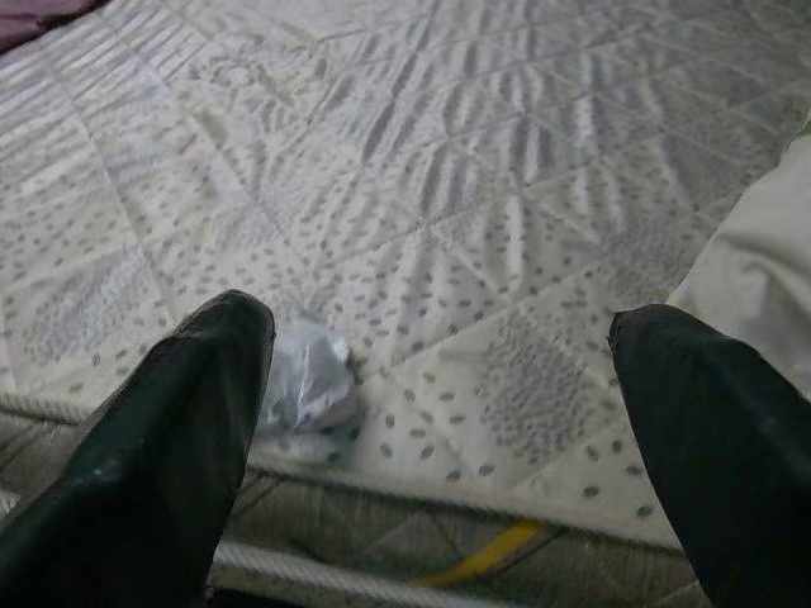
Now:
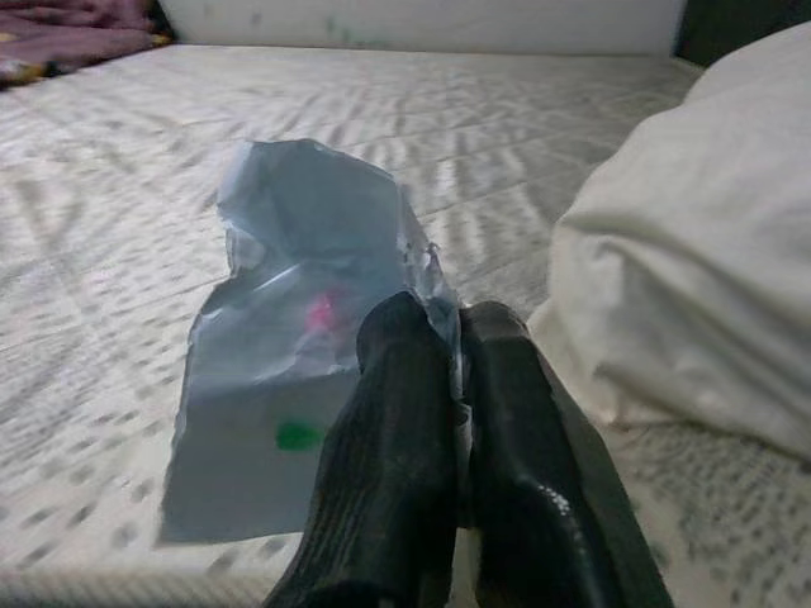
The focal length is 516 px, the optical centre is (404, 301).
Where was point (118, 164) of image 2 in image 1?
[274, 91]
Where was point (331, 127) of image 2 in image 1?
[464, 44]
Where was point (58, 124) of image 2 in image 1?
[206, 36]
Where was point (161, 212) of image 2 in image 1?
[333, 157]
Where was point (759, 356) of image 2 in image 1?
out of view
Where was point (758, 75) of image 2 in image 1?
out of view
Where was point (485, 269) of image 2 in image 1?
[625, 241]
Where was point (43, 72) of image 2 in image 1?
out of view
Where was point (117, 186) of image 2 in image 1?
[285, 122]
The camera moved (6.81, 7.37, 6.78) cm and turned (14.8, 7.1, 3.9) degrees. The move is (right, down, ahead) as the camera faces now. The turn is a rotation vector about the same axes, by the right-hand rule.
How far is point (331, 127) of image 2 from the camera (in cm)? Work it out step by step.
Match in image 1: (464, 44)
Lens distortion: small
Corrected for the turn = (464, 44) rotated by (-14.8, -7.1, -3.9) degrees = (385, 194)
Parallax in y = 194 − 127 = 67 px
Pixels from centre = 194 − 301 = -107 px
Depth = (focal length × move down − pixels from centre × move ahead) ÷ parallax = (516 × 7.37 − (-107) × 6.78) ÷ 67 = (3802.92 − (-725.46)) ÷ 67 = 4528.38 ÷ 67 = 67.6 cm
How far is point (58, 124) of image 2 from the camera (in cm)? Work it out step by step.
Match in image 1: (206, 36)
Lens distortion: small
Corrected for the turn = (206, 36) rotated by (-14.8, -7.1, -3.9) degrees = (137, 193)
Parallax in x = 137 − 58 = 79 px
Pixels from centre = 137 − 404 = -267 px
Depth = (focal length × move right − pixels from centre × move ahead) ÷ parallax = (516 × 6.81 − (-267) × 6.78) ÷ 79 = (3513.96 − (-1810.26)) ÷ 79 = 5324.22 ÷ 79 = 67.4 cm
